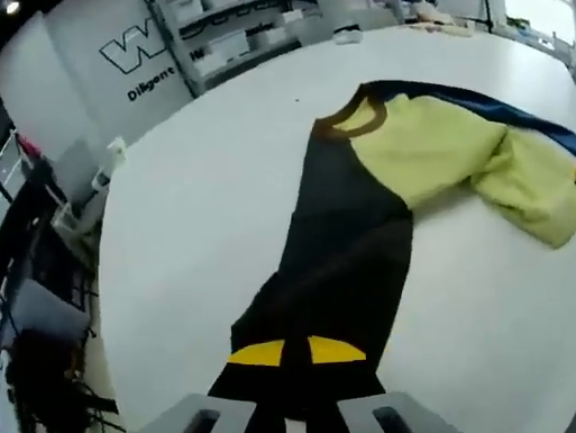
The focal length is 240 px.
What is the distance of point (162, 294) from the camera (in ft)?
0.758

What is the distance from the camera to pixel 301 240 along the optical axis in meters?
0.210

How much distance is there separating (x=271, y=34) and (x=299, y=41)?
0.306m

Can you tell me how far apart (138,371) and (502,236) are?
379 millimetres

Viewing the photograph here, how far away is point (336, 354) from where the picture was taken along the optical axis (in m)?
0.084

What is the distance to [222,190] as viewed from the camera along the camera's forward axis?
314 mm

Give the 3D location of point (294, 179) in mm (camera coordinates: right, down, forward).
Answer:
(8, -44, 279)

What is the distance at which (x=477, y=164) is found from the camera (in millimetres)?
170

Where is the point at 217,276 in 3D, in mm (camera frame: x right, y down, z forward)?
(-70, 58, 223)

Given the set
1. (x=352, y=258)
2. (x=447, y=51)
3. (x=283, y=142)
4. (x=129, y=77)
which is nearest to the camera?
(x=352, y=258)

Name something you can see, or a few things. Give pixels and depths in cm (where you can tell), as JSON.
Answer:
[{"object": "white worktop", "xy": [217, 185], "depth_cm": 32.7}, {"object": "white wall panel", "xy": [103, 62]}]

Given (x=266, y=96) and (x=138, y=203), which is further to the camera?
(x=266, y=96)

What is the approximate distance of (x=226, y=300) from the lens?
20.1 centimetres

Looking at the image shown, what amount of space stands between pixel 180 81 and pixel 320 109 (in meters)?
2.346

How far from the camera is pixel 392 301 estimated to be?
0.496 feet

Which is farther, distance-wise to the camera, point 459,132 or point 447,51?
point 447,51

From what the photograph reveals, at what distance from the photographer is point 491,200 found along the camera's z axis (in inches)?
6.53

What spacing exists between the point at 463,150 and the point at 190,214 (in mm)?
332
